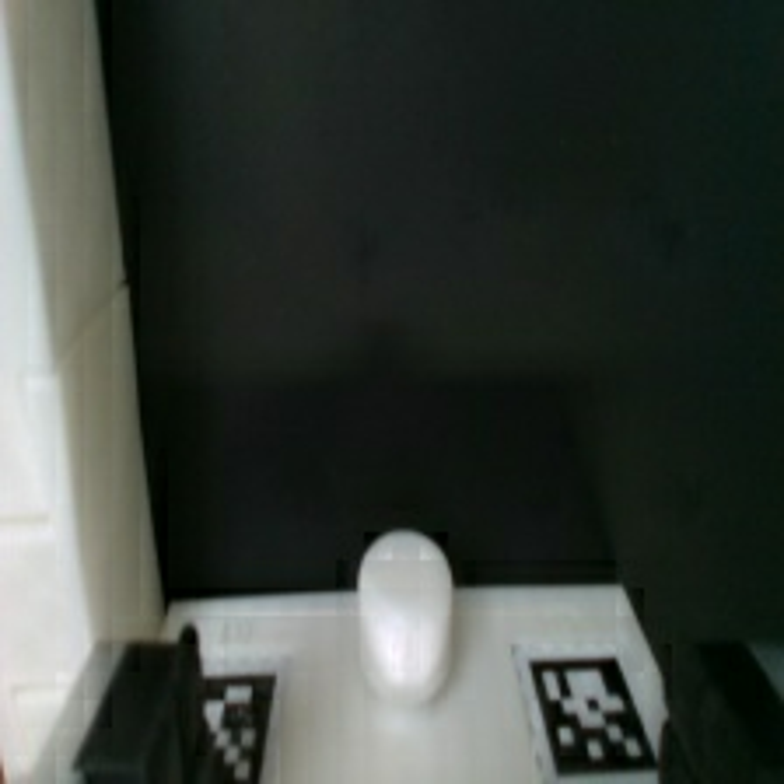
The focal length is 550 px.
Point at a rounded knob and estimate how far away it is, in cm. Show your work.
Pixel: (407, 614)
Opposite edges: (358, 616), (453, 616)
Size in the image = 453 - 358 = 95 px
True size ≈ 1.9 cm
Distance = focal length · true size / size in the image = 550 · 1.9 / 95 = 11.0 cm
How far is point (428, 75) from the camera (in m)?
0.115
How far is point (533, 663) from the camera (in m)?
0.125
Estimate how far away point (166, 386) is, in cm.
12.7
